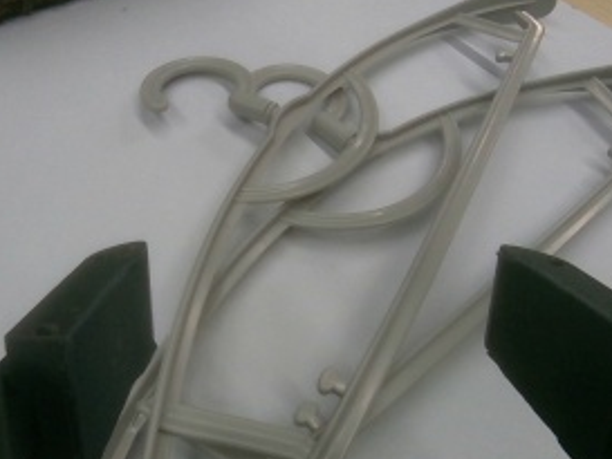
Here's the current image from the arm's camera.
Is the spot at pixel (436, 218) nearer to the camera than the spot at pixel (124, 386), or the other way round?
the spot at pixel (124, 386)
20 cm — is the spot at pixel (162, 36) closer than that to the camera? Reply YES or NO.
NO
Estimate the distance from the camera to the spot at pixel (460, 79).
31.6 cm
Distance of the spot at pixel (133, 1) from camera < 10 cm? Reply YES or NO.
NO
